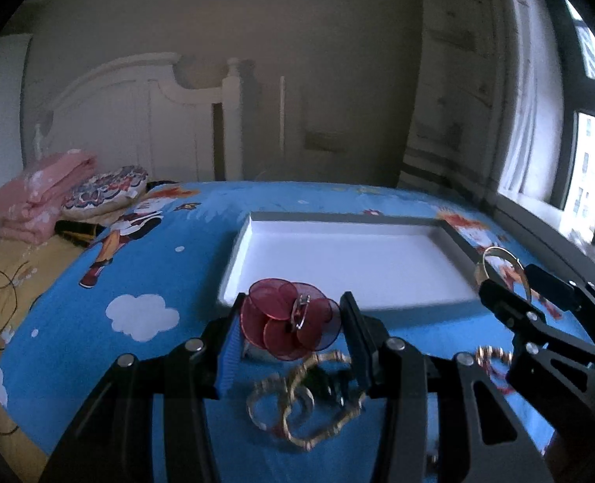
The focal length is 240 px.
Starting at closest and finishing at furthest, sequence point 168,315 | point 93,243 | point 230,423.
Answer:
point 230,423 → point 168,315 → point 93,243

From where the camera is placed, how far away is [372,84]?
808 mm

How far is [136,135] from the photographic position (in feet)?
2.81

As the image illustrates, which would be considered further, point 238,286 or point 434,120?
point 434,120

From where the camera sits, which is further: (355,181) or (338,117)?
(355,181)

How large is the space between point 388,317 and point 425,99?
2.549ft

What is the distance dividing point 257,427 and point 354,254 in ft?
0.73

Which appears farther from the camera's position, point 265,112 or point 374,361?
point 265,112

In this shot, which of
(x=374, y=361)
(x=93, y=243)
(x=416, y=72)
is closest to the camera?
(x=374, y=361)

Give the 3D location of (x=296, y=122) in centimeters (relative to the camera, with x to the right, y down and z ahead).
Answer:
(-0.5, -48.3, 89.9)

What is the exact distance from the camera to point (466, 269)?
25.9 centimetres

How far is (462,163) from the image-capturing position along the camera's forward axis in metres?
0.60

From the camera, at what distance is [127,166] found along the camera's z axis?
0.74 m

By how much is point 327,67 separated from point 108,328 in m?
1.04

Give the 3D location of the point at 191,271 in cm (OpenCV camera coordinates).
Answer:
(-12.0, 3.4, 25.3)

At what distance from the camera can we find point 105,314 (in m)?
0.18

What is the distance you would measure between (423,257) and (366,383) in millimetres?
263

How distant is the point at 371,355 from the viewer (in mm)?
75

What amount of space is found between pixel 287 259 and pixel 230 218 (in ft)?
0.48

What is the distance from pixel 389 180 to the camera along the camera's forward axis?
1.01 metres

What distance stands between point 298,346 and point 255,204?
35.1 centimetres

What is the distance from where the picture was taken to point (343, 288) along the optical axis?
238 mm

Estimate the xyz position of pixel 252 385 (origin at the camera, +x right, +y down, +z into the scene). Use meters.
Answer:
(-0.031, 0.100, 0.145)
